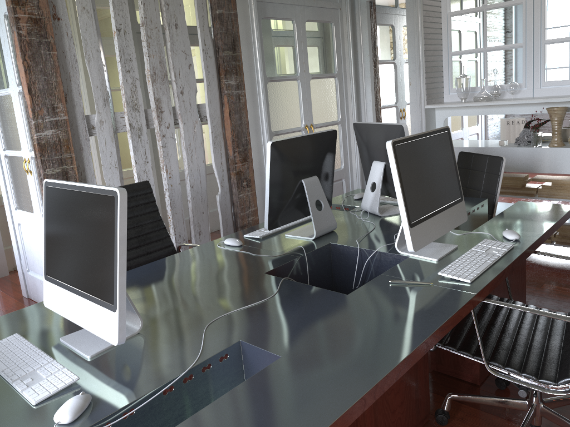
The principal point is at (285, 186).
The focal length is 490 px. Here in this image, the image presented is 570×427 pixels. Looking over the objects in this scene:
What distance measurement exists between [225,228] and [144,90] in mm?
1794

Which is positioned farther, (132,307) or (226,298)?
(226,298)

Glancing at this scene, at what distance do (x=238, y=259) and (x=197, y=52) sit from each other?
15.4 feet

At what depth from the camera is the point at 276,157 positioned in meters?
2.17

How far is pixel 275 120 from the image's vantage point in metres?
3.82

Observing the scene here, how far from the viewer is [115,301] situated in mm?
1292

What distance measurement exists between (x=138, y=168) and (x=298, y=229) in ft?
3.65

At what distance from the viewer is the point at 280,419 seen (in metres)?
1.06

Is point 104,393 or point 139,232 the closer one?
point 104,393

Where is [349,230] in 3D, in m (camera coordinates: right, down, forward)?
(0.32, 0.22, 2.40)

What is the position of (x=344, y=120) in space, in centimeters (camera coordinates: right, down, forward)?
(54, -59, 445)

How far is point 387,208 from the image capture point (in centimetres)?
272

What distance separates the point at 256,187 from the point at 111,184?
112 centimetres

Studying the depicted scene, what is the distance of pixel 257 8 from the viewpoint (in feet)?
11.8

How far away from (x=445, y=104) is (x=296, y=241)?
2.31m

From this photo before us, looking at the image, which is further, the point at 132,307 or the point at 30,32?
the point at 30,32

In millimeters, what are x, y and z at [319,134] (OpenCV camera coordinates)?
(167, -246, 2372)

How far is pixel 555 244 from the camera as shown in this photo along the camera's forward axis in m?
3.65

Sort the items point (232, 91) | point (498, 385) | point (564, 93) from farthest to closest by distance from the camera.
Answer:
point (564, 93) → point (232, 91) → point (498, 385)

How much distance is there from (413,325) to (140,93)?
217cm

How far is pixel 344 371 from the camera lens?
47.8 inches

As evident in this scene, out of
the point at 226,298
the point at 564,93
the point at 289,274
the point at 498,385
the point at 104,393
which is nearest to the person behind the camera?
the point at 104,393

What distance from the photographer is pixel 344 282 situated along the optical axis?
87.6 inches
